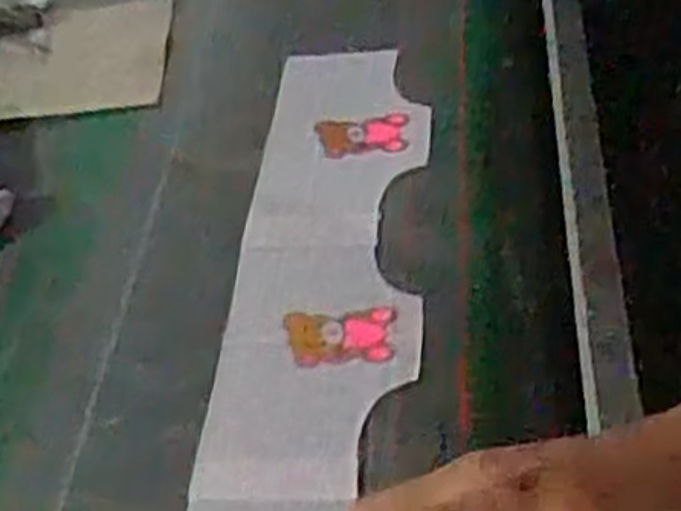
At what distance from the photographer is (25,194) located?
983 millimetres

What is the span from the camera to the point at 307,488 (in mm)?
726

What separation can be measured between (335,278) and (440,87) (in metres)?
0.241

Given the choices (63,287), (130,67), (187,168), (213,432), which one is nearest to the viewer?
(213,432)

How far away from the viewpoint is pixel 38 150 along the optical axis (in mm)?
1019

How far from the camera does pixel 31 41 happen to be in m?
1.209

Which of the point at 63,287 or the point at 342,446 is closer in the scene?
the point at 342,446

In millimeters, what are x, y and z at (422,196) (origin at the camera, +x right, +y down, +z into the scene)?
(68, -49, 916)

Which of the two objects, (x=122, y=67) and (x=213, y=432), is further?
(x=122, y=67)

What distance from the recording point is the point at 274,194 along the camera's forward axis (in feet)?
3.058

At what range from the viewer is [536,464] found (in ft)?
1.301

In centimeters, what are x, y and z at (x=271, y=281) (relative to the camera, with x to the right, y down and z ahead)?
(-5.6, 2.1, 86.4)

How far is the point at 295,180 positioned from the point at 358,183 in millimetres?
54

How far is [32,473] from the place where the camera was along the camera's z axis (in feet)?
2.508

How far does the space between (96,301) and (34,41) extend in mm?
436

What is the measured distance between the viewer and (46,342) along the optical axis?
871 millimetres

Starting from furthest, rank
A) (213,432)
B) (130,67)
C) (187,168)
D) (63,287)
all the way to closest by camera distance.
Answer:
(130,67), (187,168), (63,287), (213,432)

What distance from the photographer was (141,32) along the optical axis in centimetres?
118.2

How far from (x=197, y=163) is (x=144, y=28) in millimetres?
229

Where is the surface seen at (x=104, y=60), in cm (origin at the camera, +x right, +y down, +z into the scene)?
(-25.7, -21.2, 118.5)

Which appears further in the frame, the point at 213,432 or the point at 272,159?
the point at 272,159

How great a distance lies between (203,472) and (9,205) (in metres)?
0.368

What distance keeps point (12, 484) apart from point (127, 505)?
0.101 m
